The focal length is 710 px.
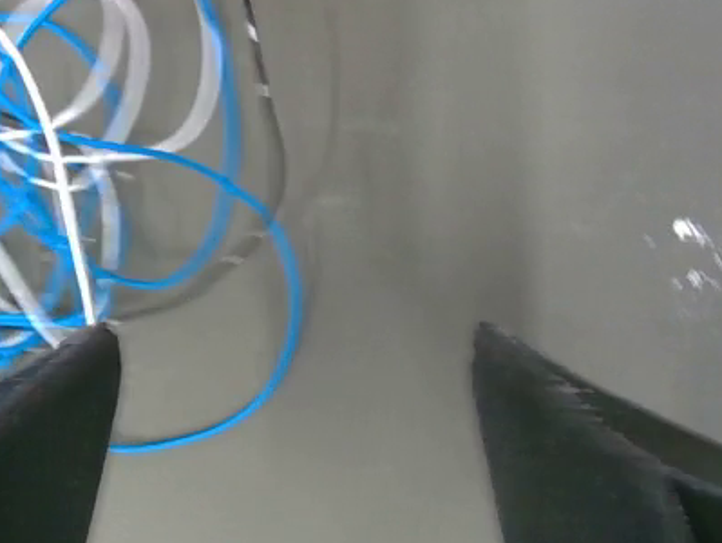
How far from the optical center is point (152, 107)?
0.217 m

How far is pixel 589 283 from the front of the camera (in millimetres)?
199

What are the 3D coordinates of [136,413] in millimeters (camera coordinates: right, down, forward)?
(-73, 46, 228)

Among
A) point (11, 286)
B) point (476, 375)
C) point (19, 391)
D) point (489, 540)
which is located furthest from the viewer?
point (11, 286)

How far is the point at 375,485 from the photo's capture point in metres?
0.216

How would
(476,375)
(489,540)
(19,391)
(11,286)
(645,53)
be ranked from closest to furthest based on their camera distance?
(19,391) → (476,375) → (645,53) → (489,540) → (11,286)

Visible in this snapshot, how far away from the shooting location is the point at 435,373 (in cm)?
20.9

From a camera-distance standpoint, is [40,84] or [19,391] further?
[40,84]

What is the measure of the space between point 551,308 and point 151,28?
5.79 inches

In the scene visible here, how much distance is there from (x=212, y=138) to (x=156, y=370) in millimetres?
76

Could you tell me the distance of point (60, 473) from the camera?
109mm

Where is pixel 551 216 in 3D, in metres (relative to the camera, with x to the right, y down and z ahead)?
(0.052, -0.015, 0.199)

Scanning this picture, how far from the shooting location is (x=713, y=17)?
0.187 metres

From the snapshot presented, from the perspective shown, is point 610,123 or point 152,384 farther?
point 152,384

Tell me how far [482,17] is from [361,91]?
39 millimetres

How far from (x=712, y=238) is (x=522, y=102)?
0.062 m

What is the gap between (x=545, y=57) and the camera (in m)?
0.196

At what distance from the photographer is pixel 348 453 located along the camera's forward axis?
216 mm

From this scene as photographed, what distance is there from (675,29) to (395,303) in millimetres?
105

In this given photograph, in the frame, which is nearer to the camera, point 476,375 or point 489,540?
point 476,375

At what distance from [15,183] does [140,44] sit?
0.064 meters

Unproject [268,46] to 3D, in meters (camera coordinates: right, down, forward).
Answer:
(-0.028, -0.068, 0.209)

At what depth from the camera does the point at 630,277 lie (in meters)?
0.197
